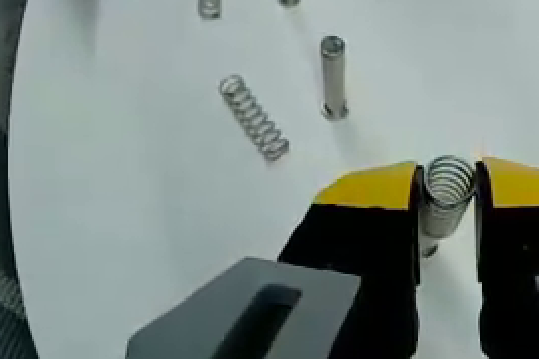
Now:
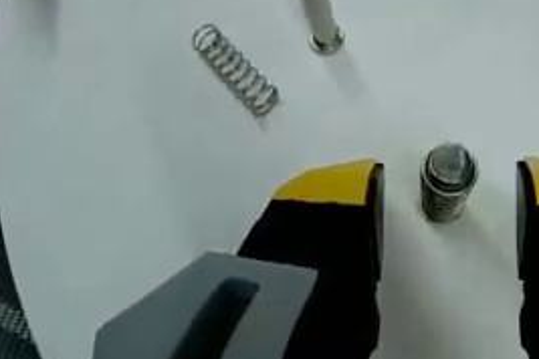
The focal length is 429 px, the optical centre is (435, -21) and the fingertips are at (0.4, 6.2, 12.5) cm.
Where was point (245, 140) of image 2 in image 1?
[254, 180]
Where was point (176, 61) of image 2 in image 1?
[199, 100]
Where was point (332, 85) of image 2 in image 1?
[336, 147]
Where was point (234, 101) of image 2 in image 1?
[248, 143]
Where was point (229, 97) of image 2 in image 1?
[244, 139]
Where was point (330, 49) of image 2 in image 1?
[337, 116]
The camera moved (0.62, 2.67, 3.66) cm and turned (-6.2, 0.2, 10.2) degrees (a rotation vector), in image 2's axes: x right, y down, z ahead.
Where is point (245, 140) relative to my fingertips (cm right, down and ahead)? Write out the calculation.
Match in image 1: (254, 180)
Lens distortion: noticeable, but triangulation still works here
With the camera's turn undone = (254, 180) rotated by (6.2, -0.2, -10.2) degrees = (293, 153)
Shift in x = 293 - 245 = 48 px
Pixels from centre = 293 - 435 = -142 px
Depth = (focal length × move right - pixels from centre × move ahead) / shift = (429 × 0.62 - (-142) × 3.66) / 48 = (265.98 - (-519.72)) / 48 = 785.7 / 48 = 16.4 cm
Right of the camera ≈ -8.3 cm
Down from the camera ≈ 7.0 cm
From the fingertips = (right, down, depth) - fingertips = (-8.3, 7.0, 16.4) - (0.4, 6.2, 12.5) = (-8.7, 0.8, 3.9) cm
Between the fingers? no
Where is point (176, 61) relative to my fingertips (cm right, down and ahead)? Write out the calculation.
Match in image 1: (199, 100)
Lens distortion: too large to triangulate
Depth ≈ 18.0 cm
Right of the camera ≈ -12.7 cm
Down from the camera ≈ 4.0 cm
From the fingertips = (right, down, depth) - fingertips = (-12.7, 4.0, 18.0) - (0.4, 6.2, 12.5) = (-13.1, -2.2, 5.5) cm
Between the fingers? no
